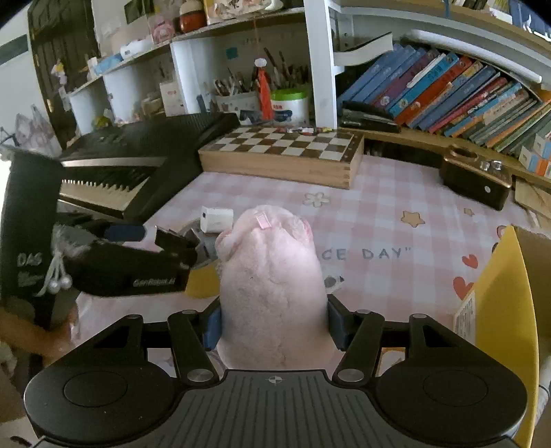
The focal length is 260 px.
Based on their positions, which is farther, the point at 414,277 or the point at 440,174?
the point at 440,174

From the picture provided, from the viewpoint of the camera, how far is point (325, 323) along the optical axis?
0.373 ft

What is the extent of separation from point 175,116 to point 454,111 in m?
0.712

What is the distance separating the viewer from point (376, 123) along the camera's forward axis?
0.460m

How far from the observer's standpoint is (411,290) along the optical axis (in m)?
0.237

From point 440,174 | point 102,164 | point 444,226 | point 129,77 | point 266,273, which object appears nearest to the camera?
point 266,273

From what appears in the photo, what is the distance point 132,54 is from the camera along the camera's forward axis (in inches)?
22.72

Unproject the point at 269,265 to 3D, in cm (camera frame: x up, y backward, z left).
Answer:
(-1.2, -11.1, 0.3)

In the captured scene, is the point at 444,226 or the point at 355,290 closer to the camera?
the point at 355,290

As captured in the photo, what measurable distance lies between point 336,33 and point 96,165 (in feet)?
2.555

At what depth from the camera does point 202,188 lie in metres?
0.437

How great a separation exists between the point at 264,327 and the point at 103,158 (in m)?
0.732

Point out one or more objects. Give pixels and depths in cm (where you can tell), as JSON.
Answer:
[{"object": "pink plush pig", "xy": [271, 275], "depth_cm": 11.0}, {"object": "yellow box", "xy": [499, 310]}]

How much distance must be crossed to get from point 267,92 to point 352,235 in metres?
0.375

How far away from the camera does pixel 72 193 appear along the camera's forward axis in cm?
53.2

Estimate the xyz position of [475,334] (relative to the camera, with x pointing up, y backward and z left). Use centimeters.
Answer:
(-7.2, -13.9, -14.8)

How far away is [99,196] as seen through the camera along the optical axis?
46.9cm

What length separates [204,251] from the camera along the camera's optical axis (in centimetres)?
25.6
